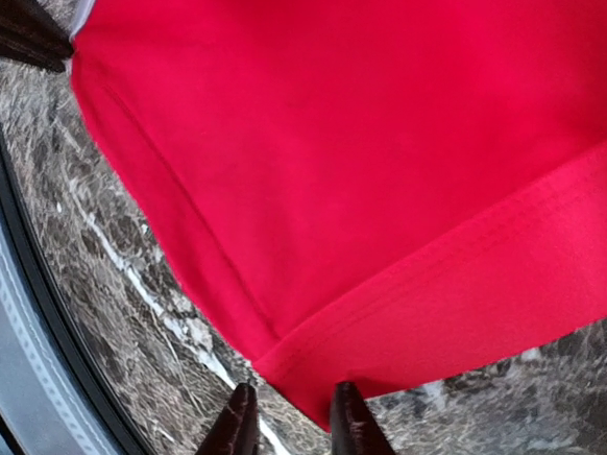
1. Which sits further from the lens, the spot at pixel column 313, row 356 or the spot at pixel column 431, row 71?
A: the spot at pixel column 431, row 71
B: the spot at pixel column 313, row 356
B
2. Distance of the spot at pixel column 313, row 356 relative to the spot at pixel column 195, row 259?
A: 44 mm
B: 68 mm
A
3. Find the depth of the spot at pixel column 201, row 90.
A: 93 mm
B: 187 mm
A
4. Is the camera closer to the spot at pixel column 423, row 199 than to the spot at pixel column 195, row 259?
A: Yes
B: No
A
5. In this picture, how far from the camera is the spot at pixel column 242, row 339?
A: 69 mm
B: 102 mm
B
